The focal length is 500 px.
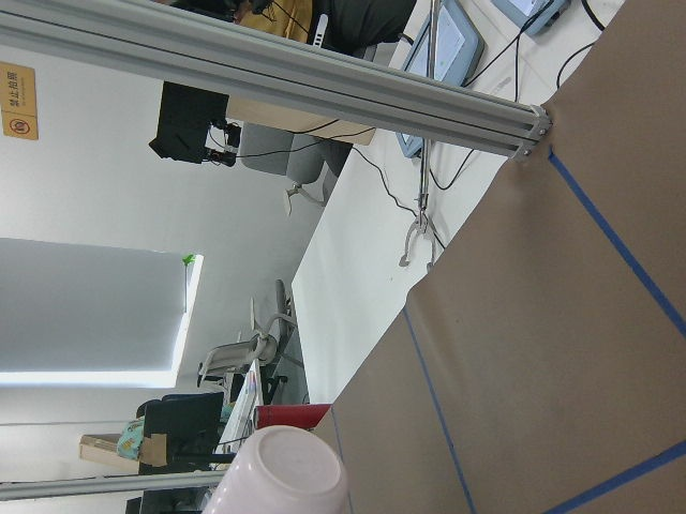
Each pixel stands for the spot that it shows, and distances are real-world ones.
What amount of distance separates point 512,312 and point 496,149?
0.21m

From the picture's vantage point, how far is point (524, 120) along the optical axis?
60.4 cm

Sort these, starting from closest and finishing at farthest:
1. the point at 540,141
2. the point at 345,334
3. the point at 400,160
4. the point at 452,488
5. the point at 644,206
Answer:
the point at 644,206, the point at 540,141, the point at 452,488, the point at 400,160, the point at 345,334

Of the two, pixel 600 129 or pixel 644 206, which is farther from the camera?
pixel 600 129

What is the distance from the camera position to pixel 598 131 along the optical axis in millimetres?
557

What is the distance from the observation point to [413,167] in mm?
1138

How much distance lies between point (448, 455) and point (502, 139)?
472 mm

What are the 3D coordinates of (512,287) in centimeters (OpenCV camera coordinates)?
(22.4, 4.3, 66.0)

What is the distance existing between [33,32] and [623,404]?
25.64 inches

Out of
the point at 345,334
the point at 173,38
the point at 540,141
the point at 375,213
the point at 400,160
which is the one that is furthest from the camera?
the point at 345,334

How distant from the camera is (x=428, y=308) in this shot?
0.84 metres

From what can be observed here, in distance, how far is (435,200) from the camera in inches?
40.95

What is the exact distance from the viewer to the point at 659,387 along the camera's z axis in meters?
0.47

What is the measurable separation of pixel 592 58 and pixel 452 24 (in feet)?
1.58

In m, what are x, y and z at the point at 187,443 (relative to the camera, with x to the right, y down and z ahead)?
(-0.686, 0.823, 2.160)

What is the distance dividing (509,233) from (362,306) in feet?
2.23

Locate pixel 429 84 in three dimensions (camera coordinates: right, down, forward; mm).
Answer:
(94, -191, 551)

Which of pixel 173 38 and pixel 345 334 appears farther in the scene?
pixel 345 334

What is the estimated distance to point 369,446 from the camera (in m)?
0.99

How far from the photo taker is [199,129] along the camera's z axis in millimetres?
1240

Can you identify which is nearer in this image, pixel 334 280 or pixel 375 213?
pixel 375 213

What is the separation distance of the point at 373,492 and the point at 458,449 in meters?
0.30

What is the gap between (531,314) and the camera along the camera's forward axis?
626 millimetres
